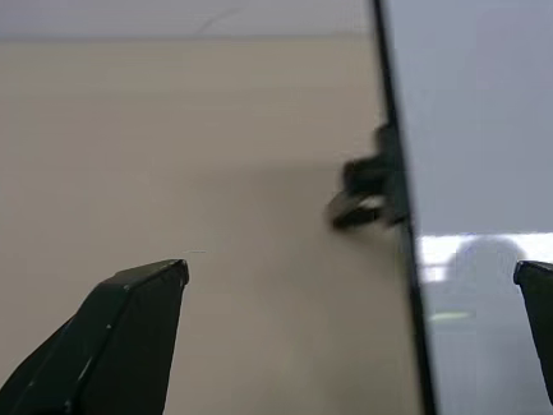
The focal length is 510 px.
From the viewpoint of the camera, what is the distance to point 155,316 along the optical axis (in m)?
0.084

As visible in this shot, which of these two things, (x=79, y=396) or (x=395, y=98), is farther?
(x=395, y=98)

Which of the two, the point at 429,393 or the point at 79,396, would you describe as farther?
the point at 429,393

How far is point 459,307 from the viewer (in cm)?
13.8

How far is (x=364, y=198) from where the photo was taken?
0.167 meters

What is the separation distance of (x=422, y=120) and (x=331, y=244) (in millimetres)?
122

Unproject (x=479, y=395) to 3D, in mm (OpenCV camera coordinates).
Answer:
(54, 50, 128)

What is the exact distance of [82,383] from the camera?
6.1 centimetres

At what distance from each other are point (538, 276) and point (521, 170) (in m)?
0.069

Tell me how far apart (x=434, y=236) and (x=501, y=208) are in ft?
0.077

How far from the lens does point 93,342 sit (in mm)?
67

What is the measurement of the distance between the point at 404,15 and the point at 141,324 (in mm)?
137

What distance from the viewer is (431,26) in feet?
0.548

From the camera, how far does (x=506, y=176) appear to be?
0.152 meters

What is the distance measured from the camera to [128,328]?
0.073m

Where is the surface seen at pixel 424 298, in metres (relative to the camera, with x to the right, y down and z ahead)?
(0.042, 0.026, 0.138)

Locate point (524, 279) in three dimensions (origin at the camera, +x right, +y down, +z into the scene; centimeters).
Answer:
(5.1, 1.5, 9.9)

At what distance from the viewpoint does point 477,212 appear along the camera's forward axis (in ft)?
0.484

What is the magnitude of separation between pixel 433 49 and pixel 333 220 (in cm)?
13.0
